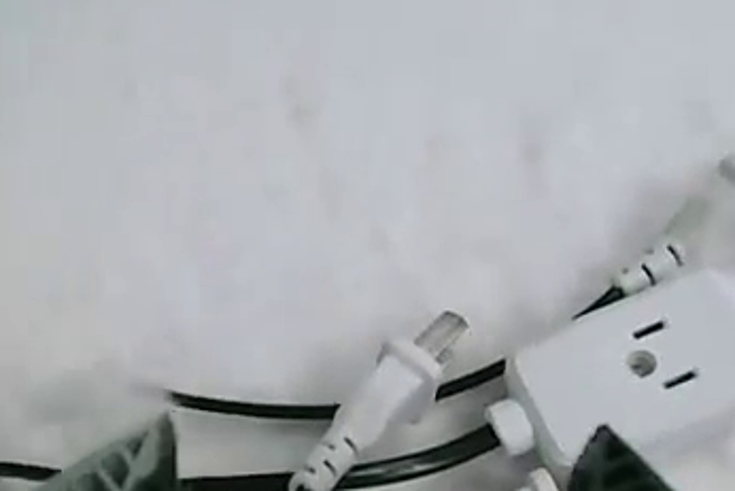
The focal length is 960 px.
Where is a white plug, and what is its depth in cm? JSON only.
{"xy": [668, 362], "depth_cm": 19.7}
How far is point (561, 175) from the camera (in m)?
0.24
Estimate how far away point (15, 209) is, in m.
0.28
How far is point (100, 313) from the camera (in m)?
0.25
